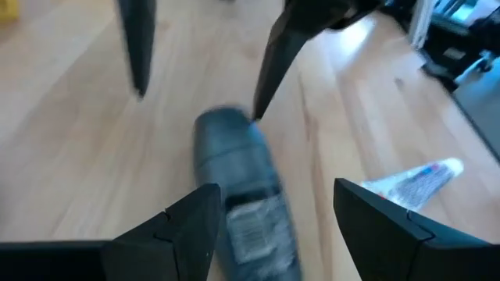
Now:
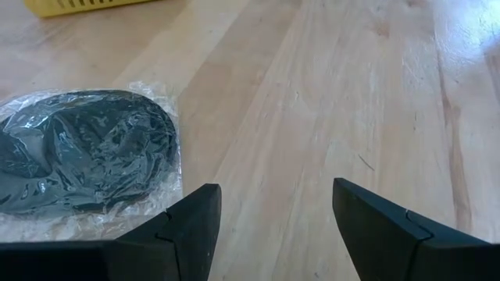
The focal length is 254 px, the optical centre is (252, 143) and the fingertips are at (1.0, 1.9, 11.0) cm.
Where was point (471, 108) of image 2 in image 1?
[327, 124]
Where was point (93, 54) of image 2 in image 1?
out of view
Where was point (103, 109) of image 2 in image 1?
out of view
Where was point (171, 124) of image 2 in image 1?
out of view
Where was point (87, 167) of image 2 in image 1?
out of view
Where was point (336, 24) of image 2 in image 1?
[205, 49]
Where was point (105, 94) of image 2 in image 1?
out of view
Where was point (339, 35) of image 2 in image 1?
[209, 60]
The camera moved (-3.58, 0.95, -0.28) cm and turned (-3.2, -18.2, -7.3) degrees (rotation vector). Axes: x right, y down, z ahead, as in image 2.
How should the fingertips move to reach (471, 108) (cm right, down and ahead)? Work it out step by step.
Same point in image 1: (327, 124)
Lens distortion: small, but there's too little parallax to triangulate reliably
Estimated depth ≈ 20.3 cm
Right of the camera ≈ 17.8 cm
Down from the camera ≈ -2.8 cm
Offset = (right, down, depth) − fingertips = (17.8, -2.8, 20.3) − (1.0, 1.9, 11.0) = (16.8, -4.7, 9.3) cm
Between the fingers? no
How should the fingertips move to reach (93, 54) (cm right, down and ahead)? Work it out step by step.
Same point in image 1: out of view, so can't triangulate
Estimated depth ≈ 18.9 cm
Right of the camera ≈ -12.0 cm
Down from the camera ≈ -6.8 cm
Offset = (right, down, depth) − fingertips = (-12.0, -6.8, 18.9) − (1.0, 1.9, 11.0) = (-13.0, -8.7, 7.9) cm
Between the fingers? no
